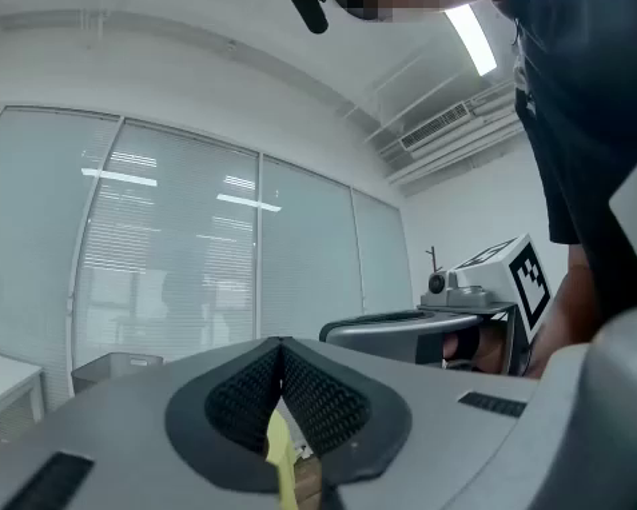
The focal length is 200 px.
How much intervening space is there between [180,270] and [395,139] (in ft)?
10.301

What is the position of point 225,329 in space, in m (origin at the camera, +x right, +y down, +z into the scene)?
(-0.542, 0.456, 1.085)

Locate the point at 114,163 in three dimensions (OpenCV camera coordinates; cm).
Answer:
(-119.9, -54.3, 74.3)

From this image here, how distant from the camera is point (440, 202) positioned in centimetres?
255.1

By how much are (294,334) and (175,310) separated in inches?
31.52

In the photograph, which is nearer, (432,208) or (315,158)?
(315,158)

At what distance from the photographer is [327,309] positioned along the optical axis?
1.611 metres

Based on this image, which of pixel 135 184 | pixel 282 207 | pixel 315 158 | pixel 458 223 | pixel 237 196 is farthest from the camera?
pixel 458 223

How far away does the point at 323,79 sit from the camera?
5.678 ft

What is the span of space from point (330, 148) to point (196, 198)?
1.571 metres

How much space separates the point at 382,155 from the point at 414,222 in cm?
110.4

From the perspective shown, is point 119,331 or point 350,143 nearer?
point 119,331

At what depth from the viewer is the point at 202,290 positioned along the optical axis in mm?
1034

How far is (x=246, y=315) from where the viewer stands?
1.187 metres

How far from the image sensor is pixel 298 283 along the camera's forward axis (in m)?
1.470

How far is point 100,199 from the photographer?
2.255 feet

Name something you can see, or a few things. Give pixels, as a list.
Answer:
- yellow-green cloth (285, 469)

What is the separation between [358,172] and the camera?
2.322 metres
